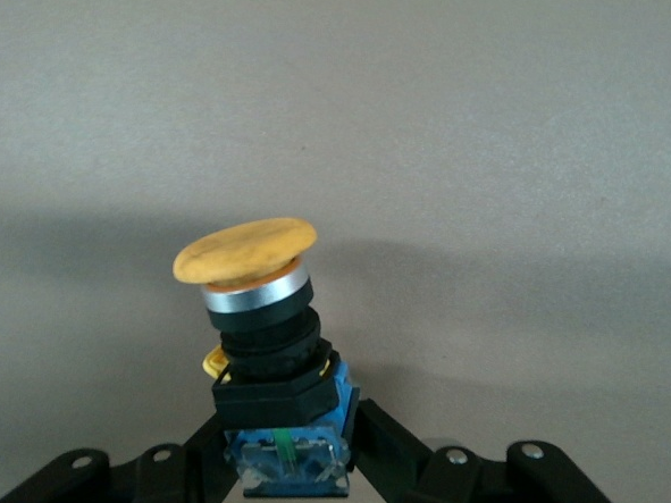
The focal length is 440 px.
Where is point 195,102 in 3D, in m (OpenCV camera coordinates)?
(-0.060, -0.064, 0.186)

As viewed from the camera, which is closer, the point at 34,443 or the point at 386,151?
the point at 386,151

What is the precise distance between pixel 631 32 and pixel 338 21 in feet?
0.389

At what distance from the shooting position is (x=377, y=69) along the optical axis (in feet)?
0.592

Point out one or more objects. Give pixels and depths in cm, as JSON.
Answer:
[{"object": "button", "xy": [259, 313], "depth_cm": 10.7}]

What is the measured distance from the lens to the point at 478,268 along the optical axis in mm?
189

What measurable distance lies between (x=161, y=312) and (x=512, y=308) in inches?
6.10

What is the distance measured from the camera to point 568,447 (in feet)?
0.639

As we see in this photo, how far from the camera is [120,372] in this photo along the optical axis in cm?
20.1

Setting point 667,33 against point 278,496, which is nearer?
point 278,496

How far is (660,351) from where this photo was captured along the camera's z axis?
0.188m

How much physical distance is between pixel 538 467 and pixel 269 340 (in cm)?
6.8

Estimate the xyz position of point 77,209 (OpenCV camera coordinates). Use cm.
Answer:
(-11.5, -1.9, 19.4)

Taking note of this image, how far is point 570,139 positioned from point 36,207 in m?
0.234

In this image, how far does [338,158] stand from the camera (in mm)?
185

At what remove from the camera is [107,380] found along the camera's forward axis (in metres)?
0.202

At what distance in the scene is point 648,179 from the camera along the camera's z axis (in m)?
0.181

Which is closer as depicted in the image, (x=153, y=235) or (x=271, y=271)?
(x=271, y=271)
